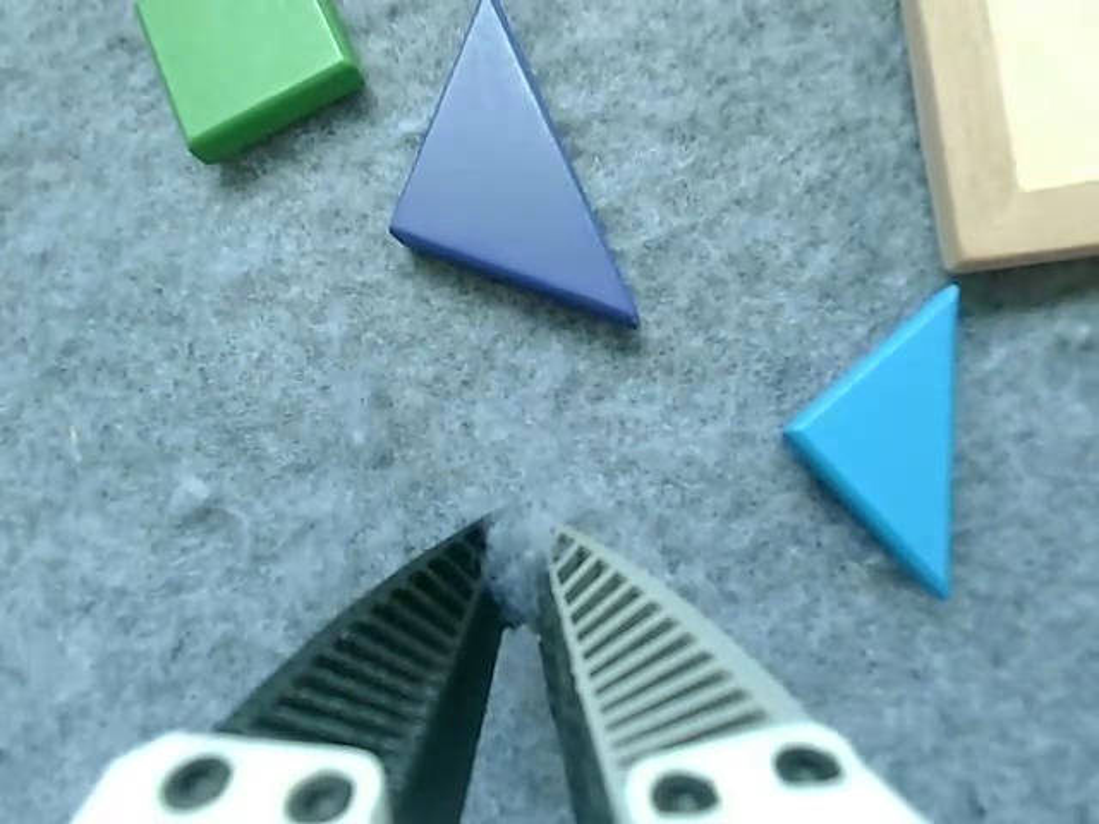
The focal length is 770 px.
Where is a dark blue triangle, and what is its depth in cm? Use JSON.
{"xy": [507, 191], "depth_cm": 13.1}
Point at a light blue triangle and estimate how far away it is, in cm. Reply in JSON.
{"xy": [893, 438], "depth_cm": 11.7}
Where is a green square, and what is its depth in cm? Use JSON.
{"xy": [246, 71], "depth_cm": 14.2}
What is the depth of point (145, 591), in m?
0.145
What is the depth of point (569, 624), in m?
0.102
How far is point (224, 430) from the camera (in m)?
0.145
